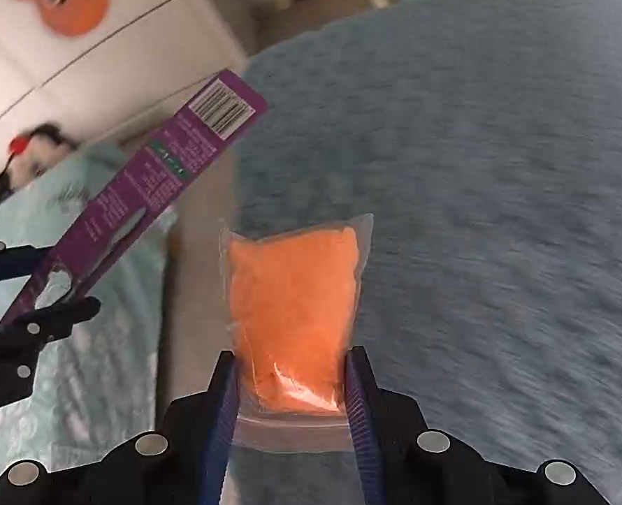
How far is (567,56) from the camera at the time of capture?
0.266 meters

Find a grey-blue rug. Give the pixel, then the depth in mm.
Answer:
(566, 223), 215 mm

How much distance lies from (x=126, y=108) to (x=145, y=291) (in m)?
1.074

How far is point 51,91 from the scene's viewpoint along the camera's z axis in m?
1.570

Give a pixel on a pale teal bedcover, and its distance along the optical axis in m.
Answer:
(105, 348), 0.872 m

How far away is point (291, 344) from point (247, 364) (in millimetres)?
14

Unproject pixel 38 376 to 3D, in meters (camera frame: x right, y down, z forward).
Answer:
(-0.564, 0.257, 0.735)

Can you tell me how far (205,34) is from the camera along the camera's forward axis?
146.4 cm

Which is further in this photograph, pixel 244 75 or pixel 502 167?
pixel 244 75

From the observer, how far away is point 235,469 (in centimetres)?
21.8

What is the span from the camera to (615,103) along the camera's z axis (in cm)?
23.4

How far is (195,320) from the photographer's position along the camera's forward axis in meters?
1.143

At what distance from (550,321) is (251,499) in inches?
7.31

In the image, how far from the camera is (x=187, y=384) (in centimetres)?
105.5

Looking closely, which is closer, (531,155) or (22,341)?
(22,341)

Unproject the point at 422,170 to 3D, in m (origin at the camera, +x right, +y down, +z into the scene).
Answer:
(0.072, -0.053, 0.265)

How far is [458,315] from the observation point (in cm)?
21.6

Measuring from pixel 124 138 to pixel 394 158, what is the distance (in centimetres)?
188.2

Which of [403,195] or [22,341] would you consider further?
[403,195]
